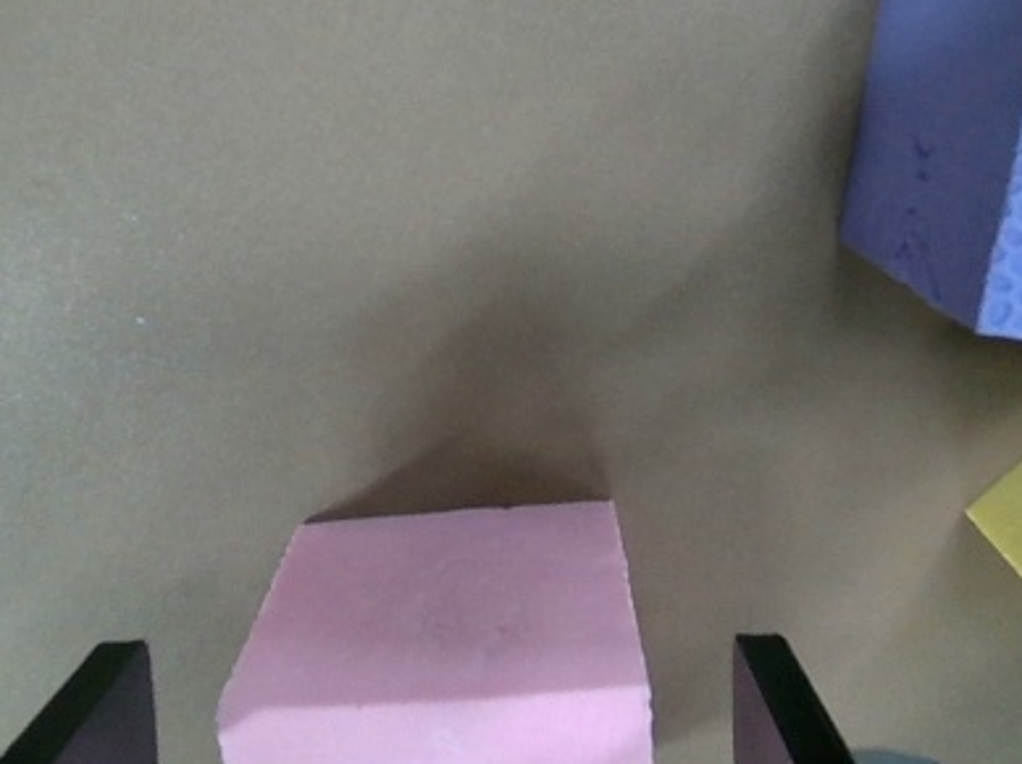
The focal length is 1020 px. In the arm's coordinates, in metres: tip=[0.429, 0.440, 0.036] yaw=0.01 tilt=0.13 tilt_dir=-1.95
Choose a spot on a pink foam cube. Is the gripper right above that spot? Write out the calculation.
Pink foam cube: at (445, 720)
Going straight down, the gripper lands at: (443, 657)
Gap right in the picture ~ 0.003 m
Gap up in the picture ~ 0.005 m (as if seen from straight overhead; perspective puts the point's pixel below the landing spot)
Picture right, in the arm's axes = (cos(yaw), sin(yaw)) = (cos(0.01), sin(0.01)) = (1.000, 0.010)
Picture up, in the arm's axes = (-sin(yaw), cos(yaw)) = (-0.010, 1.000)
Move = gap right * picture right + gap up * picture up = 0.003 * (1.000, 0.010) + 0.005 * (-0.010, 1.000) = (0.003, 0.005) m
New position = tip + move = (0.429, 0.440) + (0.003, 0.005) = (0.432, 0.445) m
Length of the move = sqrt(0.003**2 + 0.005**2) = 0.006 m
Lined up (within 0.02 m)? 0.006 < 0.02, so yes
